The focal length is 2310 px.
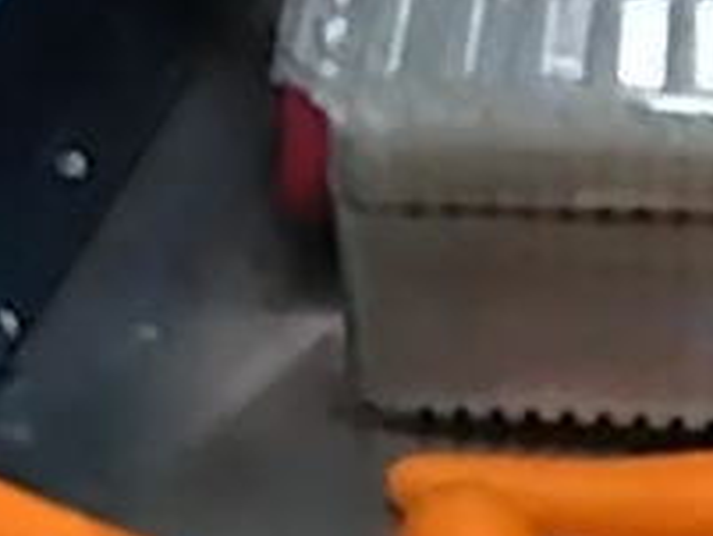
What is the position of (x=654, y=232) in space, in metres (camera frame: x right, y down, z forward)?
(0.115, -0.014, 0.898)

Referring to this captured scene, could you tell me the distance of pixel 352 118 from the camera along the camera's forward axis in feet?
2.863

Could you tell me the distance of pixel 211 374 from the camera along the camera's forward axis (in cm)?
100.6

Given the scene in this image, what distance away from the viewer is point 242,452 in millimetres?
967

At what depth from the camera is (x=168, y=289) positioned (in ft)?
3.480

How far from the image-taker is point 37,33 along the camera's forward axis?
1008 mm

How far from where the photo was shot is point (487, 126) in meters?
0.880

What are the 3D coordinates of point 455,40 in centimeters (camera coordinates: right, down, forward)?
(4.0, -9.1, 92.7)

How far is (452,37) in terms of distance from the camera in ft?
3.039

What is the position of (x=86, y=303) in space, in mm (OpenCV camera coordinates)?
(-124, 16, 1057)

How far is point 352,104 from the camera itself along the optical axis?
871 millimetres

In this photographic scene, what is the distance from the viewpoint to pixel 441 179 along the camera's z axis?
89.1 cm
